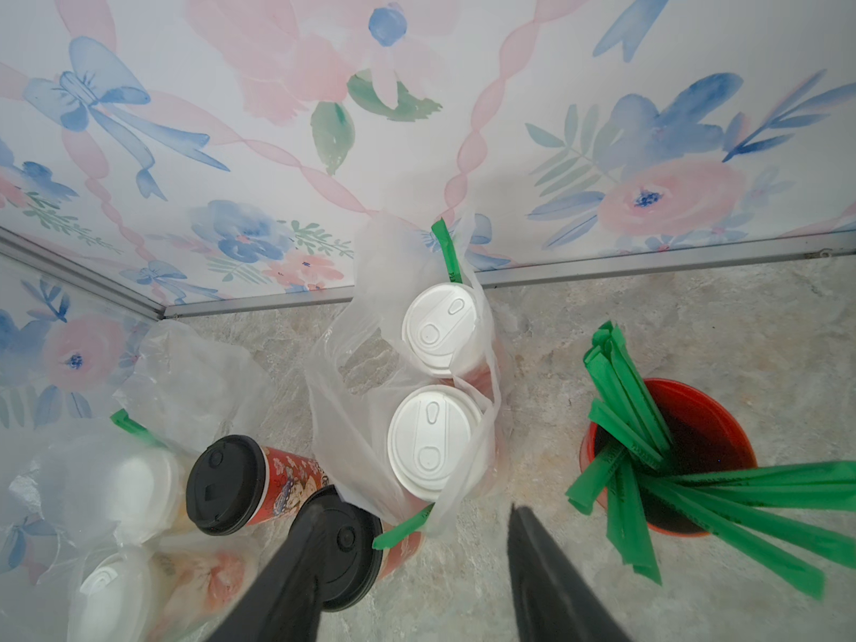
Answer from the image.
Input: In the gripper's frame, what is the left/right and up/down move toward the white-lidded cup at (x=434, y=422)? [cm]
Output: Right: 0.6 cm and down: 12.0 cm.
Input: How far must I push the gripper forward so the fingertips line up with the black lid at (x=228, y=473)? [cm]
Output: Roughly 19.1 cm.
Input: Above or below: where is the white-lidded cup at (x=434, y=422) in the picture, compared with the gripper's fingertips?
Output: Above.
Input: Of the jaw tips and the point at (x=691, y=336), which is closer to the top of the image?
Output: The point at (x=691, y=336).
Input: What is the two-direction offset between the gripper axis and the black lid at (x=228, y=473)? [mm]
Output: Left: 196 mm and down: 196 mm.
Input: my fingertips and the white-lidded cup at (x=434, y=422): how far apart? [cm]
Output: Roughly 21.3 cm.
